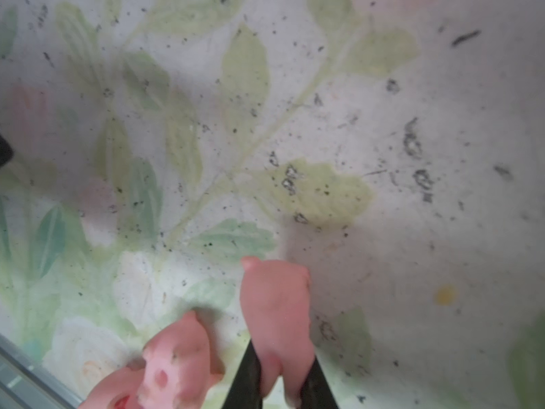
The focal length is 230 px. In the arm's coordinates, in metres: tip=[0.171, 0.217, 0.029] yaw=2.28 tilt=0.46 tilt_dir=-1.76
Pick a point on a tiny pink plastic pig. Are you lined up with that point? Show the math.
Tiny pink plastic pig: pixel (177, 382)
Where the gripper would land: (288, 320)
Offset right in the picture ≈ -0.045 m
Offset up in the picture ≈ -0.020 m
Picture right, in the arm's axes = (cos(yaw), sin(yaw)) = (cos(2.28), sin(2.28)) = (-0.651, 0.759)
Picture up, in the arm's axes = (-sin(yaw), cos(yaw)) = (-0.759, -0.651)
Move = offset right * picture right + offset up * picture up = -0.045 * (-0.651, 0.759) + (-0.020) * (-0.759, -0.651) = (0.044, -0.021) m
New position = tip + move = (0.171, 0.217) + (0.044, -0.021) = (0.215, 0.196) m
Length of the move = sqrt(0.044^2 + (-0.021)^2) = 0.049 m
Lined up (within 0.02 m)? 0.049 >= 0.02, so no
